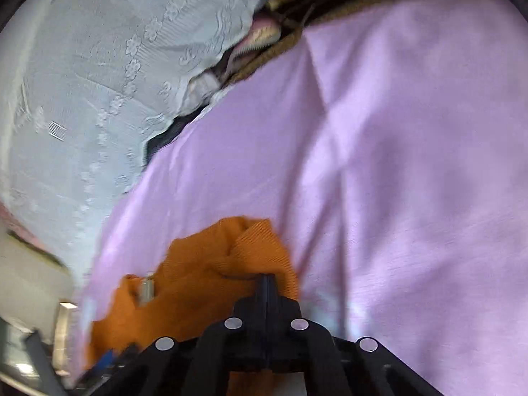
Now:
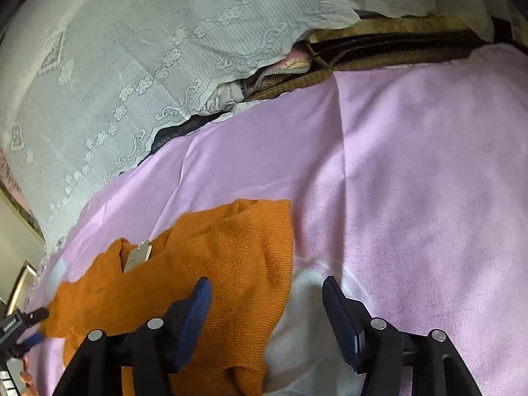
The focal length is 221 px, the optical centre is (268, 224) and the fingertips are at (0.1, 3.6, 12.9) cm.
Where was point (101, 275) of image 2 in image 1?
[121, 313]
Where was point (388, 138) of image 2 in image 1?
[386, 99]
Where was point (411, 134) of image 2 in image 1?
[416, 86]
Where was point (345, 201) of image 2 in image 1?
[344, 203]
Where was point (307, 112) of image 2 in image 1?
[281, 87]
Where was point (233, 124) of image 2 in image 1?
[210, 120]
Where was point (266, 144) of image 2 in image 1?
[246, 136]
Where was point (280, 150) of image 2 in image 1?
[262, 141]
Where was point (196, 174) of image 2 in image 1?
[182, 190]
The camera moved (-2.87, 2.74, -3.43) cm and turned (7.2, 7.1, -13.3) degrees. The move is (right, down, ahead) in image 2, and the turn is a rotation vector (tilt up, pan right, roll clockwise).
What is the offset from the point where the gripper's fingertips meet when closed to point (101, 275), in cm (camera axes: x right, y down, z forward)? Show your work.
In image 1: (121, 313)
Lens distortion: too large to triangulate
Estimated depth ≈ 22.3 cm
Right of the camera ≈ -21.9 cm
Down from the camera ≈ 6.8 cm
Offset = (right, down, depth) − fingertips = (-21.9, 6.8, 22.3) − (0.1, 3.6, 12.9) = (-22.0, 3.2, 9.4) cm
If I closed now, would that point be between the fingertips? no
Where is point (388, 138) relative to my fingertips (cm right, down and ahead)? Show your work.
In image 1: (386, 99)
Lens distortion: noticeable, but triangulation still works here
Without the rotation = (386, 99) rotated by (-7.2, -7.1, 13.3) degrees = (367, 163)
Parallax in y = 163 − 138 = 25 px
Pixels from centre = 163 − 224 = -61 px
Depth = (focal length × move down − pixels from centre × move ahead) / parallax = (221 × 2.74 − (-61) × (-3.43)) / 25 = (605.54 − 209.23) / 25 = 396.31 / 25 = 15.9 cm
Right of the camera ≈ 10.3 cm
Down from the camera ≈ -7.4 cm
Offset = (right, down, depth) − fingertips = (10.3, -7.4, 15.9) − (0.1, 3.6, 12.9) = (10.2, -11.0, 3.0) cm
If I closed now, would that point be between the fingertips? no
